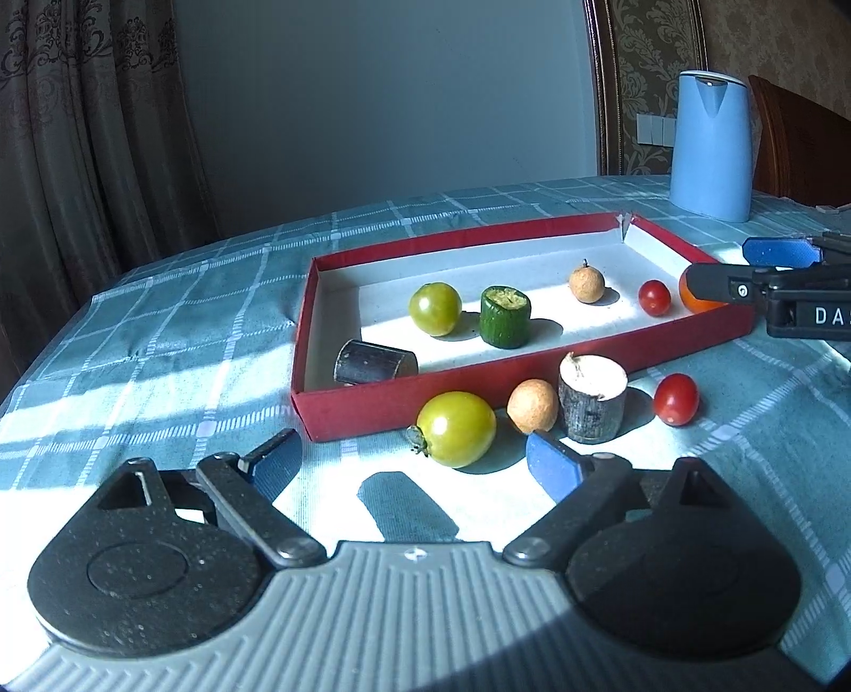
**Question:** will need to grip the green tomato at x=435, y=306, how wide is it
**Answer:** approx. 1.3 inches

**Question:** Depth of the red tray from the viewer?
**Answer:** approx. 13.2 inches

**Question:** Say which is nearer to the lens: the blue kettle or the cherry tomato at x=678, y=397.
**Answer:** the cherry tomato

